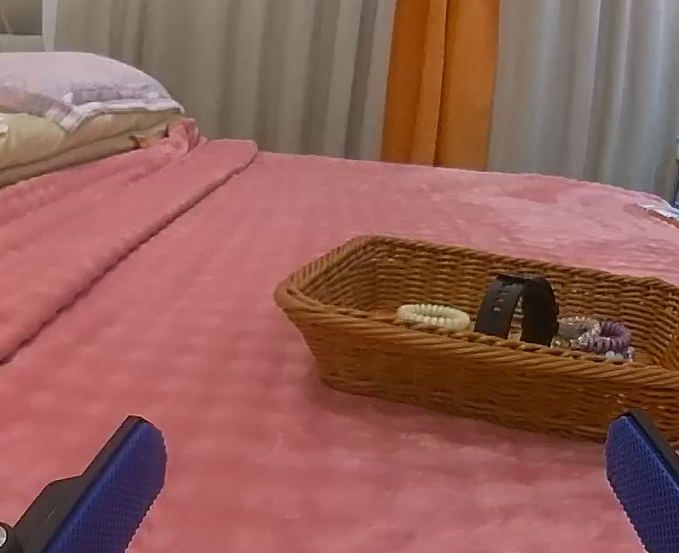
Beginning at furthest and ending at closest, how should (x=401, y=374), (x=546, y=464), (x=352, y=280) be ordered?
1. (x=352, y=280)
2. (x=401, y=374)
3. (x=546, y=464)

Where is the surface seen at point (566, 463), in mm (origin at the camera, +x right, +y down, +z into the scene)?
(122, 103, 272)

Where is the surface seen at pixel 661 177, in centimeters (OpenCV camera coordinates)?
(139.2, -42.9, 208.6)

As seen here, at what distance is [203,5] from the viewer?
6.235 feet

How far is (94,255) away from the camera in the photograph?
49.8 centimetres

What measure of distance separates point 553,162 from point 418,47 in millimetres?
718

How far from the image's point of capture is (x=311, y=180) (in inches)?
42.83

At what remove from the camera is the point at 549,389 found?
284mm

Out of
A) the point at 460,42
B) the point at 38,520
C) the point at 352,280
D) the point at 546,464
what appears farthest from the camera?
the point at 460,42

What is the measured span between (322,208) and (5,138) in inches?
18.96

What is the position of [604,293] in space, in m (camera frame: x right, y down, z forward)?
(0.215, 0.015, 0.414)

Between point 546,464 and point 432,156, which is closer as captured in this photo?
point 546,464

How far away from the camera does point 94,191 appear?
0.769 metres

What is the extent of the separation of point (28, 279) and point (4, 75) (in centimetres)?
58.4

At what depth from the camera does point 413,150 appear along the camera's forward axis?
2070 millimetres

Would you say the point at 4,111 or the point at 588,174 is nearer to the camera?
the point at 4,111

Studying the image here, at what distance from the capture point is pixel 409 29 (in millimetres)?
1935

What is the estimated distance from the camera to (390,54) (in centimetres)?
195.4

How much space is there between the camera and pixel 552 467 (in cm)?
27.0

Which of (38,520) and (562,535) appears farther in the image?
(562,535)

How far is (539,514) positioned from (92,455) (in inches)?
8.77

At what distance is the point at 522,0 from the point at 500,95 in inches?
16.08

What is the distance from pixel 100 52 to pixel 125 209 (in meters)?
1.676
